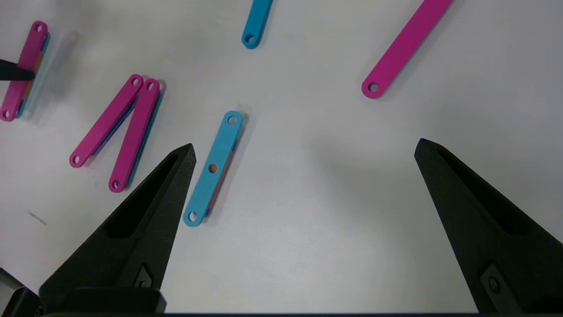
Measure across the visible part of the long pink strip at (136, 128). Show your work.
Physical size ~ 12.8 cm
Edges: (115, 192), (154, 79)
Size in the image = sqrt((154 - 115)**2 + (192 - 79)**2) = 120 px
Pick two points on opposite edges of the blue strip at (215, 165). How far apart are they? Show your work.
Physical size ~ 11.8 cm
Edges: (190, 226), (238, 112)
Size in the image = sqrt((238 - 190)**2 + (226 - 112)**2) = 124 px
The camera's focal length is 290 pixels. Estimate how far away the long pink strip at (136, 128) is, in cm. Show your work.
Distance from the camera = focal length * physical size / size in the image = 290 * 12.8 / 120 = 30.9 cm
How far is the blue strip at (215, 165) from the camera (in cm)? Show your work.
Distance from the camera = focal length * physical size / size in the image = 290 * 11.8 / 124 = 27.6 cm
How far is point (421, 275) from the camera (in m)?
0.229
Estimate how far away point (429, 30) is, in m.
0.243
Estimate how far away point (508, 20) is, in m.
0.240
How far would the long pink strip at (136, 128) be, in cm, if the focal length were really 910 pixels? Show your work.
Distance from the camera = focal length * physical size / size in the image = 910 * 12.8 / 120 = 97.1 cm
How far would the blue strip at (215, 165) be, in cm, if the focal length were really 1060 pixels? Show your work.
Distance from the camera = focal length * physical size / size in the image = 1060 * 11.8 / 124 = 100.9 cm
